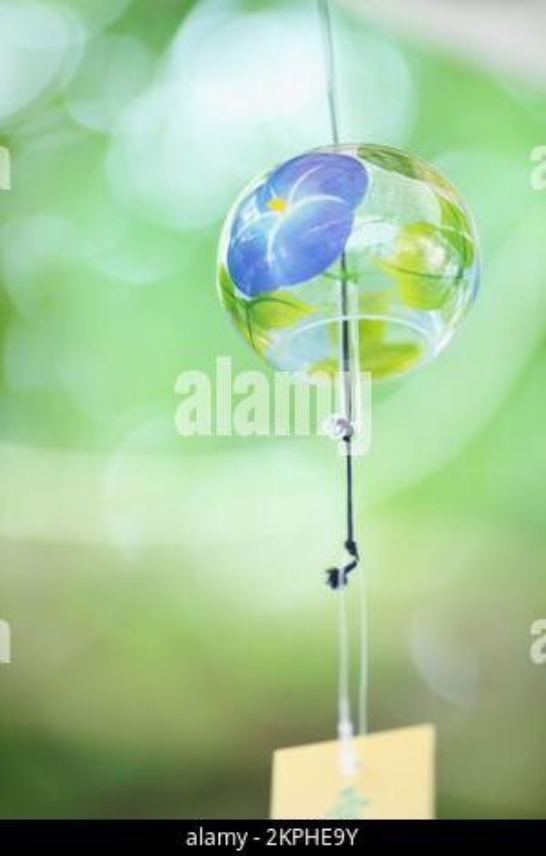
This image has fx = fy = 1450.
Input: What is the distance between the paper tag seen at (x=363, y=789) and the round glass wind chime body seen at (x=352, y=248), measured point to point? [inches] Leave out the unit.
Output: 7.2
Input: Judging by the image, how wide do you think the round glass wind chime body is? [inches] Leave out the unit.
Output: 2.9
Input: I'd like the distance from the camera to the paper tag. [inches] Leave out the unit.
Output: 18.6
